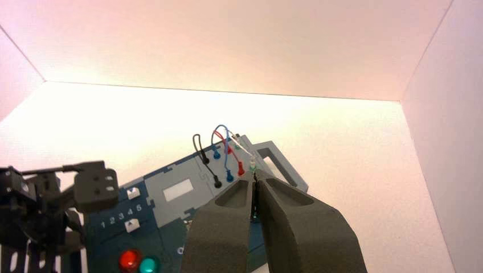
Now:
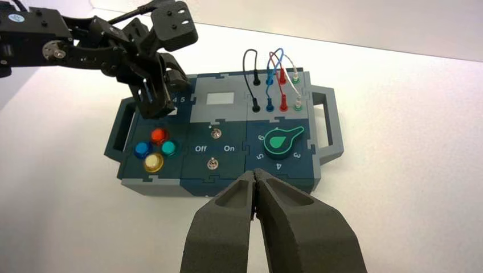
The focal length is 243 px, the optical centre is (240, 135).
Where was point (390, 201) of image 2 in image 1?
hidden
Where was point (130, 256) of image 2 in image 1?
out of view
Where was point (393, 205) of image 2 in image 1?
hidden
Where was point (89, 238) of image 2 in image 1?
out of view
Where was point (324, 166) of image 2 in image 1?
hidden
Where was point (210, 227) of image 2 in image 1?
on the gripper
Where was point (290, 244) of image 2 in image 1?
on the gripper
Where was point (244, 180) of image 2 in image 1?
on the gripper
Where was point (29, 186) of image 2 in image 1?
out of view
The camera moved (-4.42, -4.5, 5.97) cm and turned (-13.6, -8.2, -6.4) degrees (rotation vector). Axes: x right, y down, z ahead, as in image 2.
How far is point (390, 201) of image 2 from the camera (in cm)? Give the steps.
Match in image 1: hidden, so can't triangulate
Depth ~ 39.7 cm
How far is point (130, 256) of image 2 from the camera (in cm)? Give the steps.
Match in image 1: out of view, so can't triangulate
Depth ~ 41.4 cm
